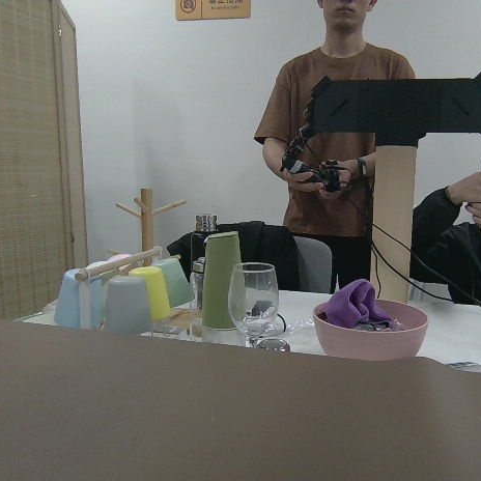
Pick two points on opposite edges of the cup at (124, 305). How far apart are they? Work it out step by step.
Real size ≈ 6.3 cm
Edges: (106, 305), (148, 305)
Size in pixels = 148 - 106 = 42 px
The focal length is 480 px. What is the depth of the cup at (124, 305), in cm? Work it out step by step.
Distance = focal length * real size / size in pixels = 480 * 6.3 / 42 = 72.0 cm
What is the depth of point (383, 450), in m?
0.41
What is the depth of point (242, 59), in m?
2.53
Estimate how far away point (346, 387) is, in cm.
52.7
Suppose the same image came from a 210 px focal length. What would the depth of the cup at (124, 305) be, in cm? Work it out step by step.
Distance = focal length * real size / size in pixels = 210 * 6.3 / 42 = 31.5 cm
